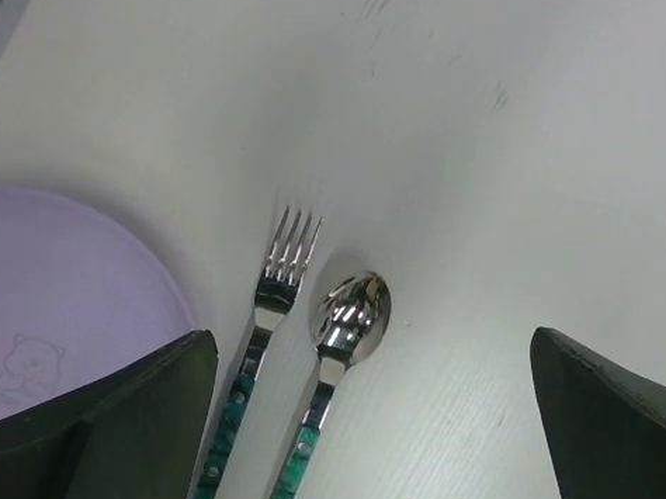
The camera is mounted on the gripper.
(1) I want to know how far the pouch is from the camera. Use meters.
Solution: Pouch not visible
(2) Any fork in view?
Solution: Yes
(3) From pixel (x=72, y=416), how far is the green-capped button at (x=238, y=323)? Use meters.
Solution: Not in view
